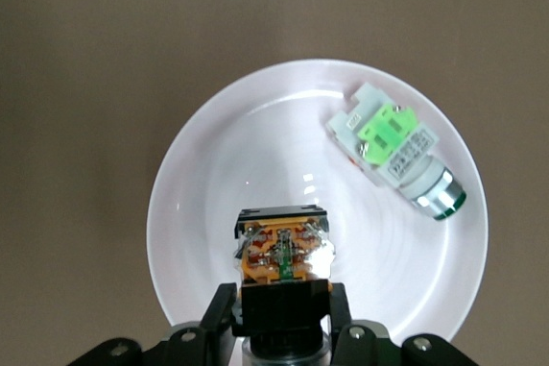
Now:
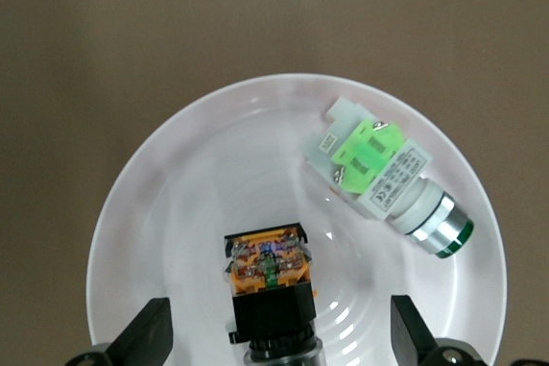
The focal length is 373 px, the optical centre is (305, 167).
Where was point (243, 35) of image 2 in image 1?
[278, 19]
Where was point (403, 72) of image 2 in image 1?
[415, 62]
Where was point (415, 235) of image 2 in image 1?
[418, 202]
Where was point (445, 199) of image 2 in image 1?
[446, 173]
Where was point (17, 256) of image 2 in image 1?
[75, 206]
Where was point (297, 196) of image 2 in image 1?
[320, 165]
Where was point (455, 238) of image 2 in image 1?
[451, 205]
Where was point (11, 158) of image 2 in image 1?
[67, 119]
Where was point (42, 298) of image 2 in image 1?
[98, 243]
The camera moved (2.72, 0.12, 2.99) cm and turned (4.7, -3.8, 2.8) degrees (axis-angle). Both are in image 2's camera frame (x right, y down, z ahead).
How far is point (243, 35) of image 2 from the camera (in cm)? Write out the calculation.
In image 1: (278, 19)
Lens distortion: small
Without the rotation = (278, 19) rotated by (-4.7, 3.8, -2.8) degrees = (297, 55)
Parallax in x = 297 - 243 = 54 px
Pixels from centre = 297 - 305 = -8 px
Depth = (focal length · move right - pixels from centre · move ahead) / parallax = (373 · 2.72 - (-8) · 2.99) / 54 = (1014.56 - (-23.92)) / 54 = 1038.48 / 54 = 19.2 cm
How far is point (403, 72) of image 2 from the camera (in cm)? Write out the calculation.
In image 1: (415, 62)
Lens distortion: small
Without the rotation = (415, 62) rotated by (-4.7, 3.8, -2.8) degrees = (435, 87)
Parallax in x = 435 - 403 = 32 px
Pixels from centre = 435 - 305 = 130 px
Depth = (focal length · move right - pixels from centre · move ahead) / parallax = (373 · 2.72 - 130 · 2.99) / 32 = (1014.56 - 388.7) / 32 = 625.86 / 32 = 19.6 cm
